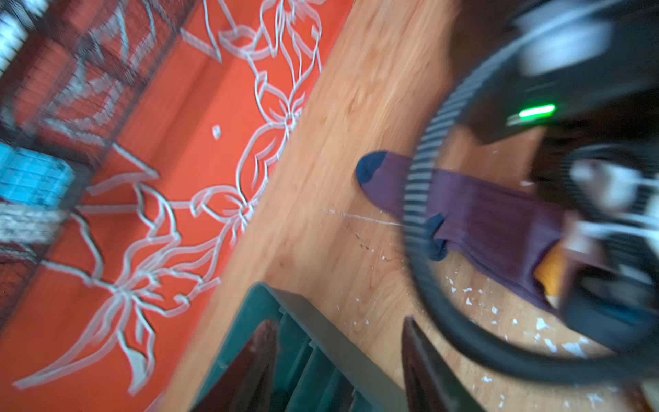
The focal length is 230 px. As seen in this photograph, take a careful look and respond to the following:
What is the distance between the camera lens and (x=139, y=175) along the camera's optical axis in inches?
15.66

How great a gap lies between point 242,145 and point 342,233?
304 mm

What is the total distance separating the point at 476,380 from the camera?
0.220 metres

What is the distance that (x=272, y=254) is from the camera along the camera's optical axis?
17.45 inches

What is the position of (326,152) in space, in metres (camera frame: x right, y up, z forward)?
(-0.017, 0.084, 0.457)

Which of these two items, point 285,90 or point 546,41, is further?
point 285,90

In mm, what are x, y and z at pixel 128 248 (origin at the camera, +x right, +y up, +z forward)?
(-365, -83, 409)

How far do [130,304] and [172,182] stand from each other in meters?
0.225

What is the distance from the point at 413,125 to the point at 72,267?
1.894 ft

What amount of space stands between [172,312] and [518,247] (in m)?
0.608

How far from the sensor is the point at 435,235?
0.901ft

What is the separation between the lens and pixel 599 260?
0.388ft

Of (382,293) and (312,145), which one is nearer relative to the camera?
(382,293)

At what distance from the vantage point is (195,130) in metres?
0.440

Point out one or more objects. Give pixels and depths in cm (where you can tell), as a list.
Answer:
- green tray (321, 328)
- purple sock (491, 220): 24.9 cm

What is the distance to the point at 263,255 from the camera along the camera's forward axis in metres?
0.457

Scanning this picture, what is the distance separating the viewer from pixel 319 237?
1.284 ft

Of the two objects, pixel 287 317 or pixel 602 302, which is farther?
pixel 287 317
